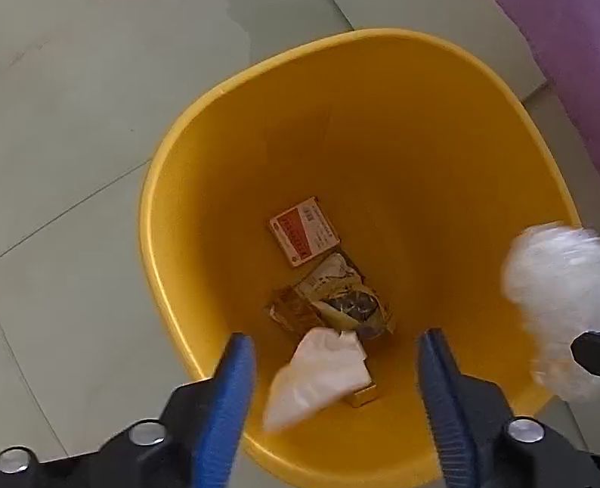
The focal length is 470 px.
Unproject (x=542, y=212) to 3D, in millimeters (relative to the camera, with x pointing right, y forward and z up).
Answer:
(137, 238, 17)

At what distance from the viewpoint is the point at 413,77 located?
0.256 metres

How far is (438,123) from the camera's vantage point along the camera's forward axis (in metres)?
0.286

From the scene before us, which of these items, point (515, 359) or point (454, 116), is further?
point (454, 116)

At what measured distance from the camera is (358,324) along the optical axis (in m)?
0.388

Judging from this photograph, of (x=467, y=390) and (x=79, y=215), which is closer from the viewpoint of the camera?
(x=467, y=390)

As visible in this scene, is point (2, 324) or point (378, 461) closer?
point (378, 461)

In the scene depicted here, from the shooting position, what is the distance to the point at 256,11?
2.064ft

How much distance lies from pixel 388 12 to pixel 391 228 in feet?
0.923

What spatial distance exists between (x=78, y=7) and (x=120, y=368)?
1.831 feet

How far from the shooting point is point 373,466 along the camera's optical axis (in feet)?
0.684

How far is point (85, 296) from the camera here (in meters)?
0.576

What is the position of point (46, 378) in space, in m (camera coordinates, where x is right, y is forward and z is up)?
(-0.357, 0.561, -0.189)

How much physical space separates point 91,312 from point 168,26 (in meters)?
0.426

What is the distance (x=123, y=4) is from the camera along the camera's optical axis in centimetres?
62.4

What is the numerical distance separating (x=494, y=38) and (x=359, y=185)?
191mm

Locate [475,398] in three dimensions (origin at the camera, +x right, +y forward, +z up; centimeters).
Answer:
(3.6, 8.7, -3.2)

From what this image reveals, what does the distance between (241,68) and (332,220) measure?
0.310 m

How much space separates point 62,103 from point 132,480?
0.675m

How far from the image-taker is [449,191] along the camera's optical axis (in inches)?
13.22

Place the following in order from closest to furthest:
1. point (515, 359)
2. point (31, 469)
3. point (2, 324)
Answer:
point (31, 469), point (515, 359), point (2, 324)

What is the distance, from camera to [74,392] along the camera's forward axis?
22.10 inches

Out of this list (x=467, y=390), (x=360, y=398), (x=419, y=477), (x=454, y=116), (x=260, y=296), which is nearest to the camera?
(x=467, y=390)
